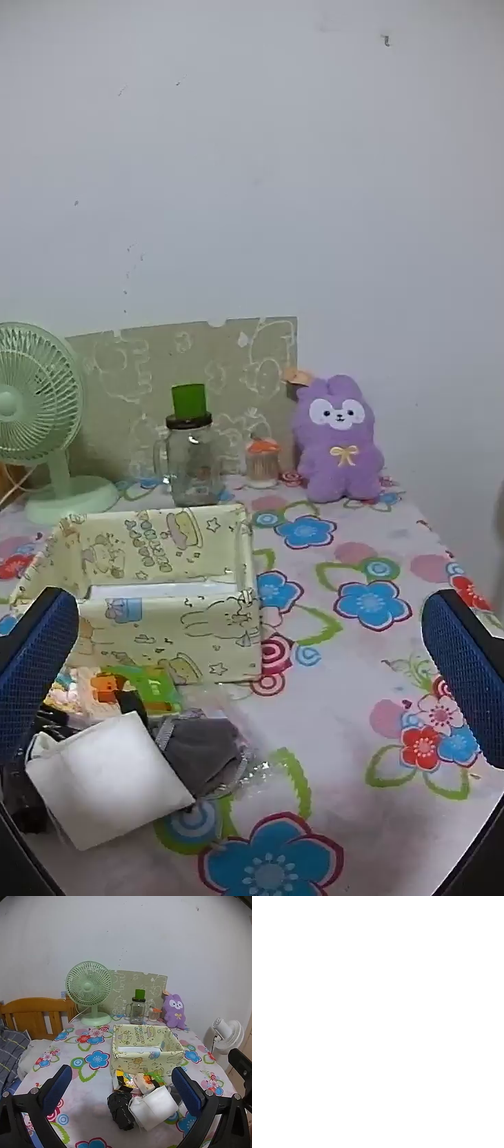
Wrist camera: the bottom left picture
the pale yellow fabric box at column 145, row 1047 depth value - 434 mm
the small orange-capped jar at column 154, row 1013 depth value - 684 mm
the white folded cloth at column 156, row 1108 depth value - 182 mm
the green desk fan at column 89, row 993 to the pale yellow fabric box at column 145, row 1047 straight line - 325 mm
